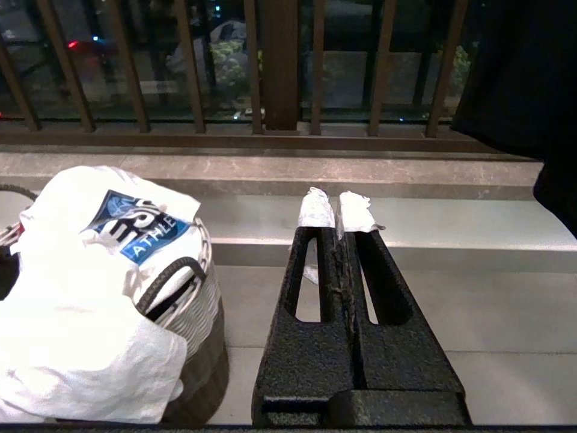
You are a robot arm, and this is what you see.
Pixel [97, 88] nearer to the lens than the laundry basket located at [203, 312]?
No.
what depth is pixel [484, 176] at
About 83.4 cm.
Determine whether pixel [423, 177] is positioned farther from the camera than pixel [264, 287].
No.
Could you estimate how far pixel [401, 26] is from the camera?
About 73.9 cm.
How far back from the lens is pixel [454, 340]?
About 84.2 cm.
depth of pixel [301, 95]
About 86.7 cm.
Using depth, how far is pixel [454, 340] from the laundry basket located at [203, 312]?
About 57.6 cm.
